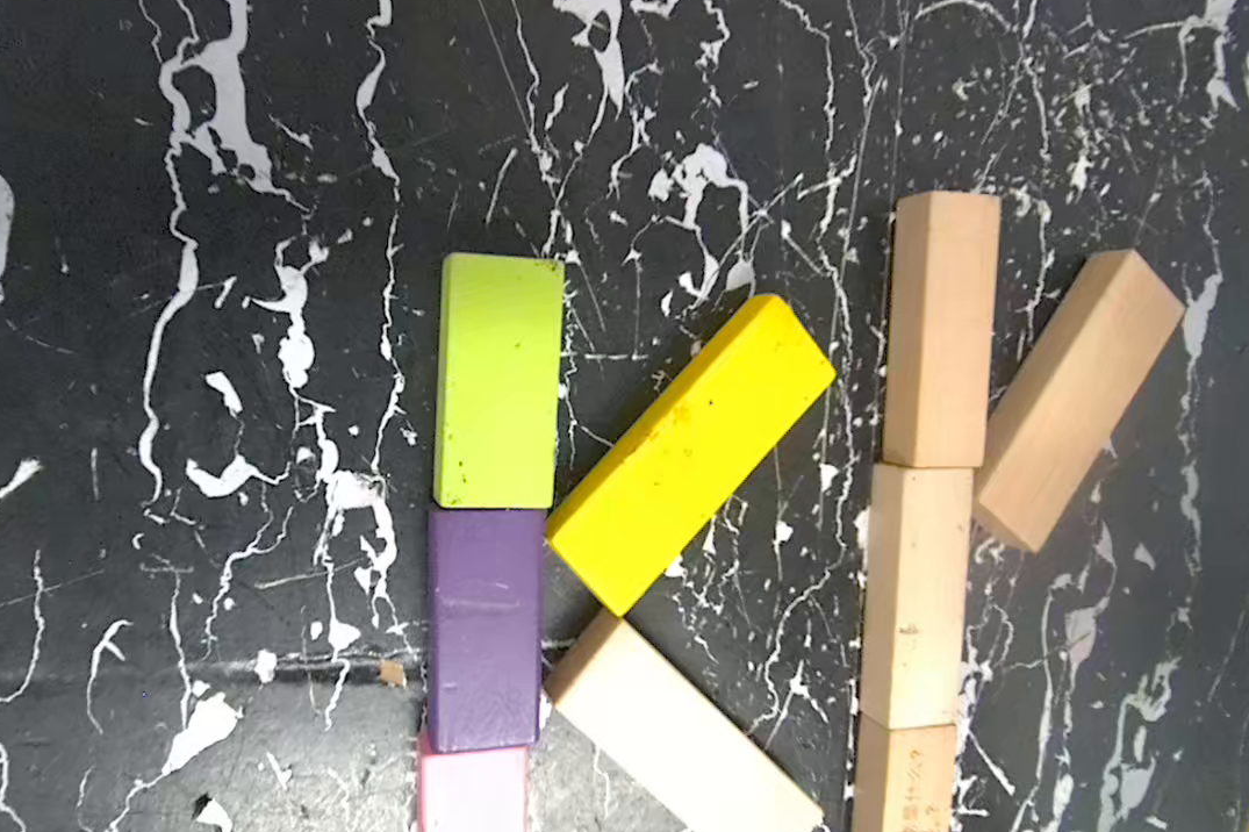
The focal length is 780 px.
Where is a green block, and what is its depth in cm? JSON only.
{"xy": [499, 294], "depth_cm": 19.8}
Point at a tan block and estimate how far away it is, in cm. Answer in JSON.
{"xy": [1086, 366], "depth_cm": 24.3}
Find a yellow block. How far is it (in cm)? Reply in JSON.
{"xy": [653, 493], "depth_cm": 21.2}
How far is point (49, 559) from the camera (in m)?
0.193
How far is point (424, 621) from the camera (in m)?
0.216
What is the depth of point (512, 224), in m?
0.212
